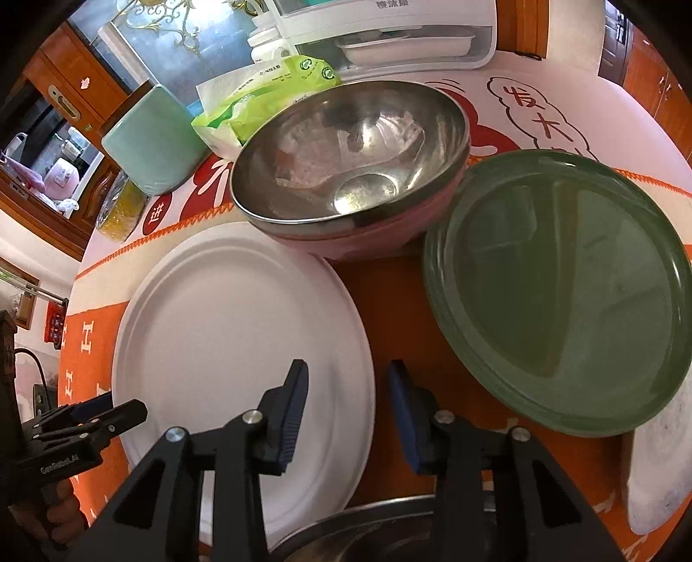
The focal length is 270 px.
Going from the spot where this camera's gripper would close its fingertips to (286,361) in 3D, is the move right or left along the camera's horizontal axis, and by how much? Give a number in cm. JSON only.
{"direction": "left", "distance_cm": 3.5}

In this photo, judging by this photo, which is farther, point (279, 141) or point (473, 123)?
point (473, 123)

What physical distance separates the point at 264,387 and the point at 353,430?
6.0 centimetres

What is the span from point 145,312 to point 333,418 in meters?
0.182

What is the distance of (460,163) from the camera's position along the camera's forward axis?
0.086 m

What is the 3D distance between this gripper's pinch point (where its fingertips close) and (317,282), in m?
0.049

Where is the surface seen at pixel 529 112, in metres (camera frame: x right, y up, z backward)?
(0.184, 0.187, -0.168)

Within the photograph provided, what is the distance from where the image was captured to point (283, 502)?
112mm

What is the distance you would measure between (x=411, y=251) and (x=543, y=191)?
102 millimetres

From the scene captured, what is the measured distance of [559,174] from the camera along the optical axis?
123 millimetres

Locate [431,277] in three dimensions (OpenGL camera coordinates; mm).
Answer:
(40, 10, -120)

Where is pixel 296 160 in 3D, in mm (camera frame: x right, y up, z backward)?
(-29, 79, -135)

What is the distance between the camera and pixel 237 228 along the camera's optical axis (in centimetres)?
17.3

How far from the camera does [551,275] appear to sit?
11.7 centimetres

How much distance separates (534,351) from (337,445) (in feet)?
0.356

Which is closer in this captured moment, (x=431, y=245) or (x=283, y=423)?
(x=283, y=423)

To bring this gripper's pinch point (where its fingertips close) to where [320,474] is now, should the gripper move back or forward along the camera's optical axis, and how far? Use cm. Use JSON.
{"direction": "back", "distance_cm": 1.9}

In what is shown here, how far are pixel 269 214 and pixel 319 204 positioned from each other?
3.4 cm

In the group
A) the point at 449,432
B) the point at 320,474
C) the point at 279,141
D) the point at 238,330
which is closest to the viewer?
the point at 449,432

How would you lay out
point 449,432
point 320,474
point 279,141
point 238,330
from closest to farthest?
point 449,432 < point 320,474 < point 279,141 < point 238,330

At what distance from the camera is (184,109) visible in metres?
0.206

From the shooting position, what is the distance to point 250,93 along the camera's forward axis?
0.170m

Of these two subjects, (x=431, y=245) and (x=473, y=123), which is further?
(x=473, y=123)

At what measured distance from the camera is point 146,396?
162 millimetres

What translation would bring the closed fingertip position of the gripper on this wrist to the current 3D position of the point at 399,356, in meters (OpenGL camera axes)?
(0.026, 0.007, -0.002)

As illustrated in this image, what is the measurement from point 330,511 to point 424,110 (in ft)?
0.679

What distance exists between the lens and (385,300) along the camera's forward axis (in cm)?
14.4
